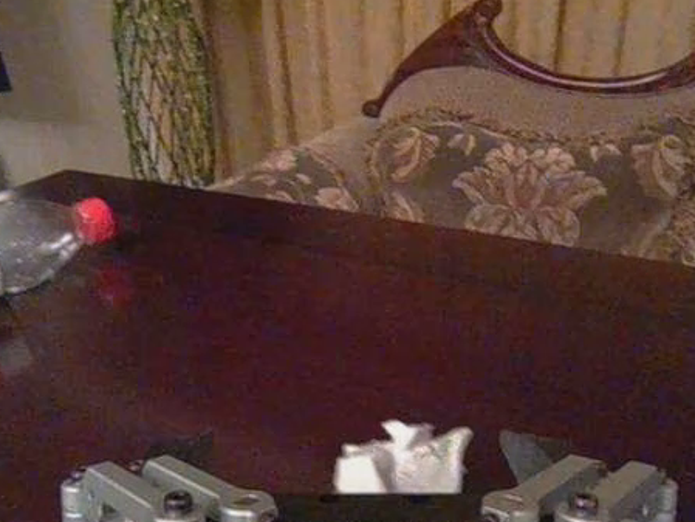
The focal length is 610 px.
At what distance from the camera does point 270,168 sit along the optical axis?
1.372 meters

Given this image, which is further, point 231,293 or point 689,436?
point 231,293

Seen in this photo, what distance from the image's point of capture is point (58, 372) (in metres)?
0.329

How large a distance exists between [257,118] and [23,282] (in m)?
2.300

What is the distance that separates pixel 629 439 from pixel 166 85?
80.14 inches

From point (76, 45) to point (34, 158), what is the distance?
0.513m

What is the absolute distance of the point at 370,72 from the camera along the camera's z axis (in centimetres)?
232.7

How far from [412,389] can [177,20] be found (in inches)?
74.23

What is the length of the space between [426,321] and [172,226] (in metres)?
0.262

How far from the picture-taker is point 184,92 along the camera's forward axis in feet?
6.593

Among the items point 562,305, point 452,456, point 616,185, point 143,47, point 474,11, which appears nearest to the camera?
point 452,456

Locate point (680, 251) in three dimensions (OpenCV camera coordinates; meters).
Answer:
(0.650, -0.017, 1.200)

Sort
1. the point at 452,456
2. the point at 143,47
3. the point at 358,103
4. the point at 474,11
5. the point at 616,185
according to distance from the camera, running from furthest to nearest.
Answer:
the point at 358,103
the point at 143,47
the point at 474,11
the point at 616,185
the point at 452,456

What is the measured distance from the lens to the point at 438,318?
35.3 centimetres

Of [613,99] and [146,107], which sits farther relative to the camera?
[146,107]

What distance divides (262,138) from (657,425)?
2.504m

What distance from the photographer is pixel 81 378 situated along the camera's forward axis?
32.3cm

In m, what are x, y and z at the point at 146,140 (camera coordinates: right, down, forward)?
(-0.697, -0.417, 2.103)

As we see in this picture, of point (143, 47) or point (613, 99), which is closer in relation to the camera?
point (613, 99)

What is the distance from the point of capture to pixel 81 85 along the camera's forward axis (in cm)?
261.1

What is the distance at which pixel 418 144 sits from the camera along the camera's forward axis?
1426 millimetres

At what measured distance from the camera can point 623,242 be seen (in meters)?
1.262

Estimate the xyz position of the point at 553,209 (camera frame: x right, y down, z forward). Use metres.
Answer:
(0.439, -0.108, 1.315)
